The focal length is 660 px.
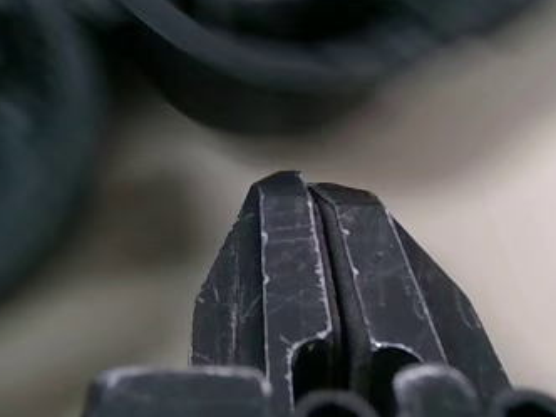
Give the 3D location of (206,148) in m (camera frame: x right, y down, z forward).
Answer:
(-0.013, -0.011, 0.121)

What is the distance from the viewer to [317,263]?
2.80 inches

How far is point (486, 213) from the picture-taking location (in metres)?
0.112

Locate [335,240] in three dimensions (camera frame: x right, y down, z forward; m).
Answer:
(0.007, 0.004, 0.076)

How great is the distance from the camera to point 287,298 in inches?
2.62

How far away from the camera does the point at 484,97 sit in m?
0.122

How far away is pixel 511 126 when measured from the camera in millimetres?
120

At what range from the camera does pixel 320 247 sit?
74mm

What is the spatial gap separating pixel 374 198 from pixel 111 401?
0.153ft

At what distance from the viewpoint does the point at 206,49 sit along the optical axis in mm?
103

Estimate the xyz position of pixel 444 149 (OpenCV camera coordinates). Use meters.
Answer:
(0.029, -0.010, 0.116)

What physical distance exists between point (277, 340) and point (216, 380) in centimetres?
1.1

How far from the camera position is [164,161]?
119mm

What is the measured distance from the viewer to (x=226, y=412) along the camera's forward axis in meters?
0.050

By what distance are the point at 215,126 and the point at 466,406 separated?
7.9cm

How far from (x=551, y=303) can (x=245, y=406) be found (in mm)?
73
